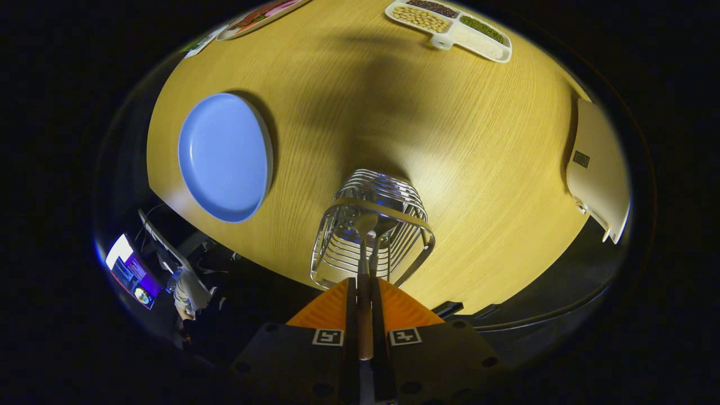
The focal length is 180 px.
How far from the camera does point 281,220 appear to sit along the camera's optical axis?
0.820 ft

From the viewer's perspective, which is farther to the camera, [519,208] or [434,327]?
[519,208]

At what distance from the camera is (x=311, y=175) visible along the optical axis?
8.21 inches

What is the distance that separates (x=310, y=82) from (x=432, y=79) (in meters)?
0.129

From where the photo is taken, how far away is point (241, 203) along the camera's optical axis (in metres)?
0.233

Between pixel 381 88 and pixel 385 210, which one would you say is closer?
pixel 385 210

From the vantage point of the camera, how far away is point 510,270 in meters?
0.254

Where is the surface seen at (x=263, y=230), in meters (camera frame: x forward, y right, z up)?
(0.267, -0.166, -0.039)

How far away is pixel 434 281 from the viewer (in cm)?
28.0

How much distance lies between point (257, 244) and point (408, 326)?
30.4cm

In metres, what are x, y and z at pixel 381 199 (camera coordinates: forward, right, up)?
(0.155, 0.013, 0.010)

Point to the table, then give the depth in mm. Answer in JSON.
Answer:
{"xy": [484, 152], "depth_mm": 166}

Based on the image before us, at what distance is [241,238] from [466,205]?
1.223 feet

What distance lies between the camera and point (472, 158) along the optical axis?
17.2 cm

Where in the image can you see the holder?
[372, 230]

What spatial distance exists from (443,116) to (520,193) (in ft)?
0.504

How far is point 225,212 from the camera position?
0.238m

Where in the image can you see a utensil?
(365, 256)

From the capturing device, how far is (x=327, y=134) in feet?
0.593

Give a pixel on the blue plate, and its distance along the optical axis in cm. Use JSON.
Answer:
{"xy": [224, 157], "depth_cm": 19.6}

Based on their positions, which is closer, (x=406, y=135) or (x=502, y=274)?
(x=406, y=135)
